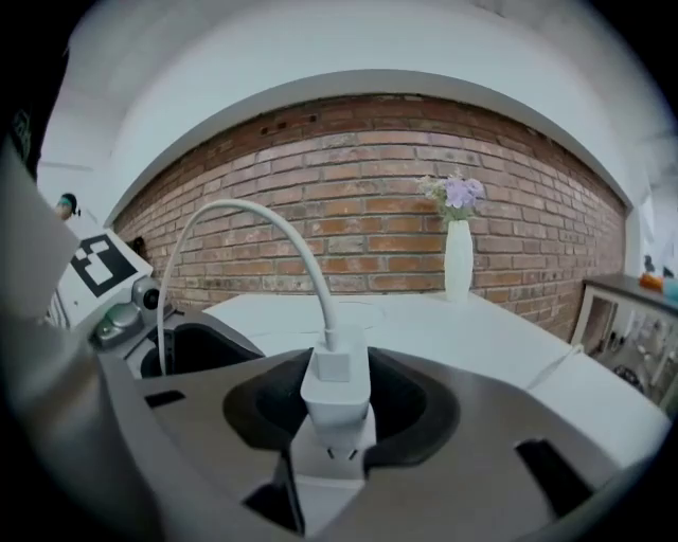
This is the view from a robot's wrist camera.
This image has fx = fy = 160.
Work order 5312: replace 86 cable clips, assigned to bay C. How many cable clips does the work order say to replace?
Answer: 86 cable clips
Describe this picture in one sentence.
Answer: A wide-angle view shows a gripper close to a white charger with a cable attached, with a vase of flowers on a white table in front of a brick wall.
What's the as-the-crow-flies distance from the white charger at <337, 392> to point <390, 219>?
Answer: 47.3 cm
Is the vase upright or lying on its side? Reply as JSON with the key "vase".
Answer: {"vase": "upright"}
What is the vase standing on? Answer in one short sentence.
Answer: It is standing on a white tabletop.
